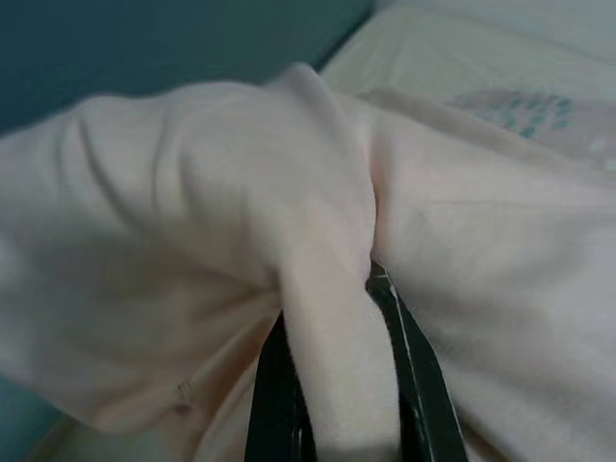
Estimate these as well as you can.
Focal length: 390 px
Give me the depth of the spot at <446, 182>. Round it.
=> 4 in
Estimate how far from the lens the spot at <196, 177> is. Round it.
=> 4 in
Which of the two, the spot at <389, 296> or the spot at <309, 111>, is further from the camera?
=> The spot at <309, 111>
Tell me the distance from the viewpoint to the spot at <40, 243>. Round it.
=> 5 in
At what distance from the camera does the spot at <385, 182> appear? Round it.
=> 4 in
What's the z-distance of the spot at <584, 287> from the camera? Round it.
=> 4 in
